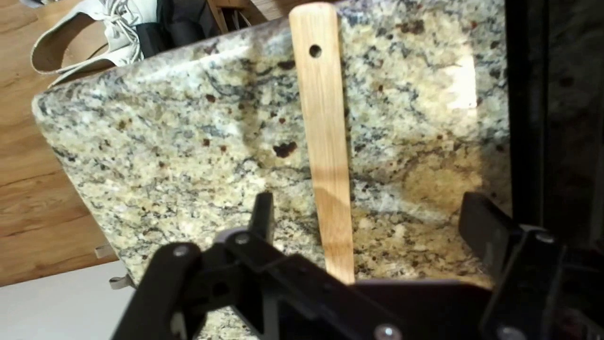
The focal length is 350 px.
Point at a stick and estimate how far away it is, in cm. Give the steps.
Pixel: (327, 142)
Edges: (307, 146), (346, 141)
Span in pixels = √((346 - 307)² + (146 - 141)²) = 39 px
Real span ≈ 2.3 cm
Depth = focal length · real span / span in pixels = 350 · 2.3 / 39 = 20.6 cm
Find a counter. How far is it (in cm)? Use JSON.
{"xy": [188, 142], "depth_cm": 21.4}
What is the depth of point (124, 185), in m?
0.23
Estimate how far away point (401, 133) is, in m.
0.21
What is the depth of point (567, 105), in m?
0.16
